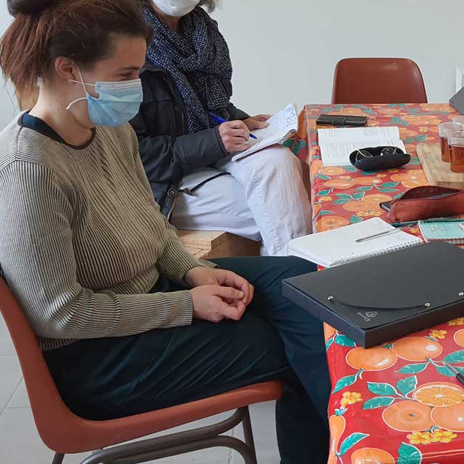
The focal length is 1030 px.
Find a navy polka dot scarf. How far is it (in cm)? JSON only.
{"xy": [193, 64], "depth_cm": 260.4}
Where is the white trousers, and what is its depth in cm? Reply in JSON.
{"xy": [250, 200], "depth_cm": 248.2}
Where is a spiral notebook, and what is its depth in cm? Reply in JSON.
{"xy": [350, 245], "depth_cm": 171.0}
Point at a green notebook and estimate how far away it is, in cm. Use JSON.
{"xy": [460, 230], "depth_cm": 174.8}
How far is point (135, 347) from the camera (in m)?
1.732
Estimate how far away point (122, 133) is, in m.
1.959
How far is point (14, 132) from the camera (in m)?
1.678
